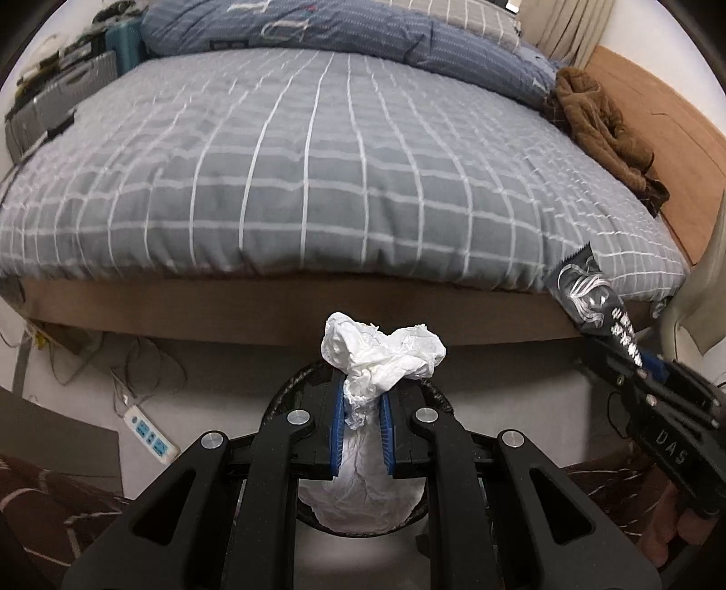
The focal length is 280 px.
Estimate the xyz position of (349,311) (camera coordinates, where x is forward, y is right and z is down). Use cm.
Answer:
(32.6, -1.3, 1.5)

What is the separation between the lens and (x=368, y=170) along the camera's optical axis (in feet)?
0.716

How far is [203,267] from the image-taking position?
21.0 centimetres

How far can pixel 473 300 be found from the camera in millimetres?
324

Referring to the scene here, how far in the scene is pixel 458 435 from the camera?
2.58 inches

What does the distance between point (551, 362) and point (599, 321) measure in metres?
0.817

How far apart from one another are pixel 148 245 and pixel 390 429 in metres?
0.237

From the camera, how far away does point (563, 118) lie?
684 mm

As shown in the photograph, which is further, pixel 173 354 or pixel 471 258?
pixel 173 354

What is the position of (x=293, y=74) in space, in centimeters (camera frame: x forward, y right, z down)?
(37.7, -12.2, -40.8)

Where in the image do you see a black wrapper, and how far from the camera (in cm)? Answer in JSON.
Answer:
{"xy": [586, 295], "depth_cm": 13.8}

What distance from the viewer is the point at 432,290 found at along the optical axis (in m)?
0.300

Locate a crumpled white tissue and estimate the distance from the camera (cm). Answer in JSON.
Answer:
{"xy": [381, 354], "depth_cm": 9.9}

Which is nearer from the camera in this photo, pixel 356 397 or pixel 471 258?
pixel 356 397

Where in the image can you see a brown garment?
[599, 127]

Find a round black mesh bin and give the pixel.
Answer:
(291, 386)

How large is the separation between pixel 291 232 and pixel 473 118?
424 millimetres

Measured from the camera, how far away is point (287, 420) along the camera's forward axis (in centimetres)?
7.3

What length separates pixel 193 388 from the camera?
1.834ft

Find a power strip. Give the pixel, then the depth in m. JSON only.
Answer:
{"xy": [150, 431], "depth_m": 0.457}

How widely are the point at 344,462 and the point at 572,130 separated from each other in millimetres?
1191

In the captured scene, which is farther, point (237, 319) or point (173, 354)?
point (173, 354)

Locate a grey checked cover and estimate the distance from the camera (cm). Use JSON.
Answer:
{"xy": [318, 159], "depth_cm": 21.3}
